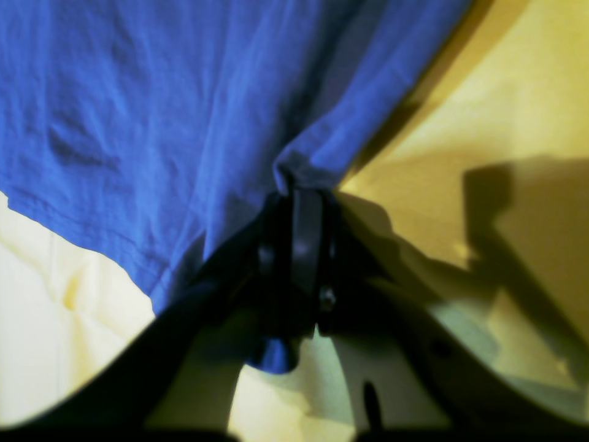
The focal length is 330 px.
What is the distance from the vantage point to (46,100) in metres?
0.183

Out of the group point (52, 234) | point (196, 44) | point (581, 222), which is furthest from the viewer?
point (52, 234)

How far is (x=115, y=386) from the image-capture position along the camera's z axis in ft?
0.178

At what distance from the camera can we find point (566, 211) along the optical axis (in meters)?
0.084

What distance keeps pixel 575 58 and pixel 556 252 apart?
4.7cm

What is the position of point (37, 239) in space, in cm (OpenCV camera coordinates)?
(-16.6, 1.2, 21.4)

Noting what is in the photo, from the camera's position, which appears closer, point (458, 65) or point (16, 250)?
point (458, 65)

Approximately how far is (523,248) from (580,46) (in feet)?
0.166

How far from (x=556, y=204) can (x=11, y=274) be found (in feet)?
1.039

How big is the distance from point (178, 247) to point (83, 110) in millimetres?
88

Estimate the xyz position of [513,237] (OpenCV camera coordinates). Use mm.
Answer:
(60, 5, 91)

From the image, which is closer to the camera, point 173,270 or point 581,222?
point 581,222

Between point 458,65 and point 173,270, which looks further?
point 173,270

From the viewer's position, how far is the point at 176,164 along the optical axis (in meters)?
0.142

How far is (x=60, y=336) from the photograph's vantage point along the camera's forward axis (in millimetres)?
219

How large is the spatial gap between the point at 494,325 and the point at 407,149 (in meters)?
0.058

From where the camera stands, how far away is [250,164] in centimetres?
11.9

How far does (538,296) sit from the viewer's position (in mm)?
90

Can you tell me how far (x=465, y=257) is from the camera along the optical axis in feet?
0.321

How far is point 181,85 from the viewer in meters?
0.142

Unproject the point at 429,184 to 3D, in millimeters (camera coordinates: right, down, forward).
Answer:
(40, -11, 99)

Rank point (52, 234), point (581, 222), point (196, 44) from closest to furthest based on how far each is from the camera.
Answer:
point (581, 222), point (196, 44), point (52, 234)
